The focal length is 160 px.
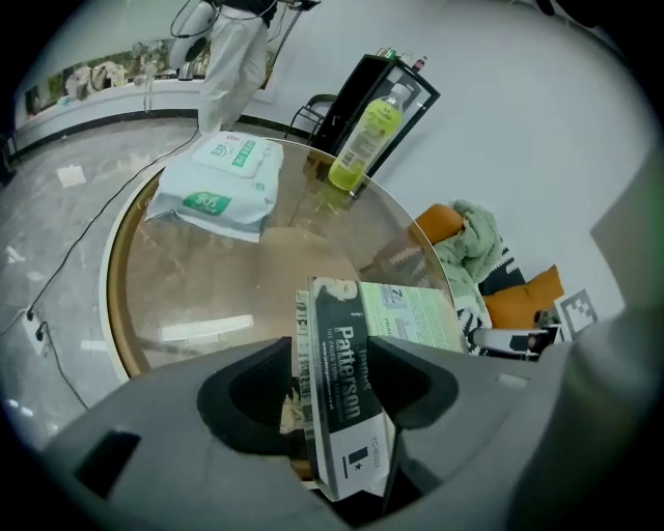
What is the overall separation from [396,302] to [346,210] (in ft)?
0.59

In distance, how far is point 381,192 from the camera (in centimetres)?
43.2

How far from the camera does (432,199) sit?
102.5 cm

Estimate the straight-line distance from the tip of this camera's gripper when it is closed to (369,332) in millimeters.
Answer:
24

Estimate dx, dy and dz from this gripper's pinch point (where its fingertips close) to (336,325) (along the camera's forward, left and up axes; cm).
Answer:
(0.0, 0.5, 0.8)

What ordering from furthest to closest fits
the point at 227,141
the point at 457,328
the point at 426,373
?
the point at 457,328, the point at 227,141, the point at 426,373

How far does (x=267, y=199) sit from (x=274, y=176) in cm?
4.1

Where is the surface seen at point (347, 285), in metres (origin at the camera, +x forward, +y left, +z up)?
(0.134, -0.013, -0.020)

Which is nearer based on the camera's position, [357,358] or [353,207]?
[357,358]

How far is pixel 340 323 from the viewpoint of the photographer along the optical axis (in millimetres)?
112

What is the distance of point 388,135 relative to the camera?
0.22m

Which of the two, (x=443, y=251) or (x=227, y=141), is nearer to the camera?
(x=227, y=141)

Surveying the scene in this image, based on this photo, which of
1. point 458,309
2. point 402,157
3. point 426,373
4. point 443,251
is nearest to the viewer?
point 426,373

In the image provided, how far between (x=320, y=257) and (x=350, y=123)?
1180 millimetres

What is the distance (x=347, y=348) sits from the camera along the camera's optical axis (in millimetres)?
103

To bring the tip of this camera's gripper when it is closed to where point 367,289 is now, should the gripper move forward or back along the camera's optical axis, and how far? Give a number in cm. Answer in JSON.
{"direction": "forward", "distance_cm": 3.3}

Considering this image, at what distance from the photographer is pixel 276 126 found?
4.570 feet

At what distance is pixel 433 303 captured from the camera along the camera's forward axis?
189mm

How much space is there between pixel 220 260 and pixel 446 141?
150.2 centimetres

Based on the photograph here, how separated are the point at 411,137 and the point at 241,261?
163.5 centimetres

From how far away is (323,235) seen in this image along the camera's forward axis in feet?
0.65

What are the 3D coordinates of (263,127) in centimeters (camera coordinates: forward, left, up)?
(135.6, 78.7, 155.1)

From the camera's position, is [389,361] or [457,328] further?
[457,328]

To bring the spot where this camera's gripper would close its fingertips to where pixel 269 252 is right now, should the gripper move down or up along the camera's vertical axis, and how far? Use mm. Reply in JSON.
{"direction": "up", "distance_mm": 64}

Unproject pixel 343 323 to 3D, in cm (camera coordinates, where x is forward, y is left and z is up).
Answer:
(11.4, -0.9, -4.5)

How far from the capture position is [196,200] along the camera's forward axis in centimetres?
9.4
